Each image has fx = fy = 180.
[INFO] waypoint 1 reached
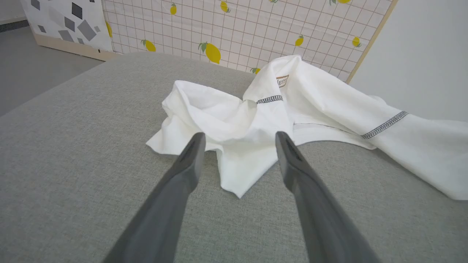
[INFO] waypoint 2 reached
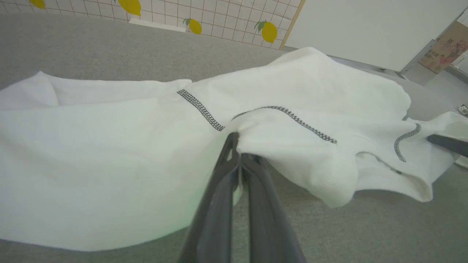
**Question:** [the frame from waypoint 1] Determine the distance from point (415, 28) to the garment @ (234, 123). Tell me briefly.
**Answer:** The distance is about 115.6 centimeters.

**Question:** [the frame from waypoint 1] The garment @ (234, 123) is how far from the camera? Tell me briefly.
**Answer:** Roughly 23.4 centimeters from the viewpoint.

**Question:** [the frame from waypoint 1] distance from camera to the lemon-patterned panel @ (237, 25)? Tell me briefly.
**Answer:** Close to 80.6 centimeters.

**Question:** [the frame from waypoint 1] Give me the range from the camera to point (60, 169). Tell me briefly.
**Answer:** About 16.8 centimeters from the camera.

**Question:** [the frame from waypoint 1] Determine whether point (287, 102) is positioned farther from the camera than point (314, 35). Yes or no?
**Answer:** no

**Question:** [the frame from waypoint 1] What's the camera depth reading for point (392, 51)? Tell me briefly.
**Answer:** Roughly 89.6 centimeters from the viewpoint.

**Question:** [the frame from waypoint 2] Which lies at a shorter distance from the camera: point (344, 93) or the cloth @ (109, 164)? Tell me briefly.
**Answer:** The cloth @ (109, 164) is closer.

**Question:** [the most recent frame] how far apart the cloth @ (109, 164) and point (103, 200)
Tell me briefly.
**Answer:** About 2.6 centimeters, straight-line.

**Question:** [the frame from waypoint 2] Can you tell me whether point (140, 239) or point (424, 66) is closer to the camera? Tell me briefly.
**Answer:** Point (140, 239), by the look of it.

